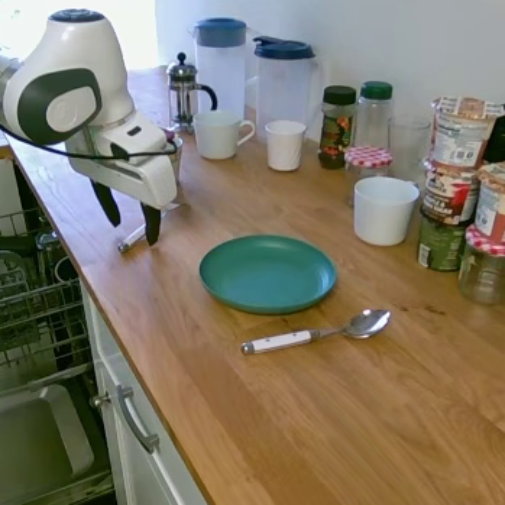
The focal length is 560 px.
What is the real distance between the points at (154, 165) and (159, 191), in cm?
3.6
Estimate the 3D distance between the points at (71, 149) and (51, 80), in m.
0.217
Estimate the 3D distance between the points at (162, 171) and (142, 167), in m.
0.030
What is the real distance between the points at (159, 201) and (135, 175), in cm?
5.1
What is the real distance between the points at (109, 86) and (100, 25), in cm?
7.0
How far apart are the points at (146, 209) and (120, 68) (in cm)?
20.2
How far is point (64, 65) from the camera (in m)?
0.652
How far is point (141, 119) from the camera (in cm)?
76.6
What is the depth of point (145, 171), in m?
0.747
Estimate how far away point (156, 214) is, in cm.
84.8
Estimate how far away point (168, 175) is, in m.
0.773
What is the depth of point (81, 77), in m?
0.658
